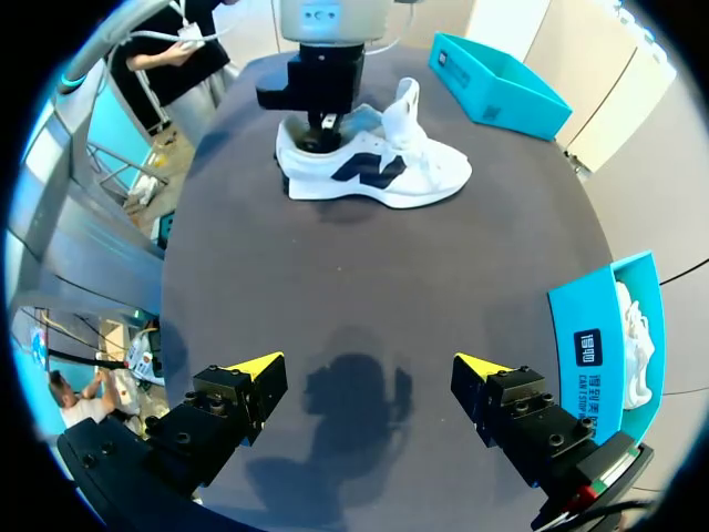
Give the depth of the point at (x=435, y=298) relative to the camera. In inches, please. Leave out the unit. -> 11.8
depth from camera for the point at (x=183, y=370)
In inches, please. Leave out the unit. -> 9.6
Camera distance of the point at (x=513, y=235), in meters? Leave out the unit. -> 0.337
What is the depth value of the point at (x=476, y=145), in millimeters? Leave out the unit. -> 399
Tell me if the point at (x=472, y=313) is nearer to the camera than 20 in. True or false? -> True.
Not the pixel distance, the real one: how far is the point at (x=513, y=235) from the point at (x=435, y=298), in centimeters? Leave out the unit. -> 18.7
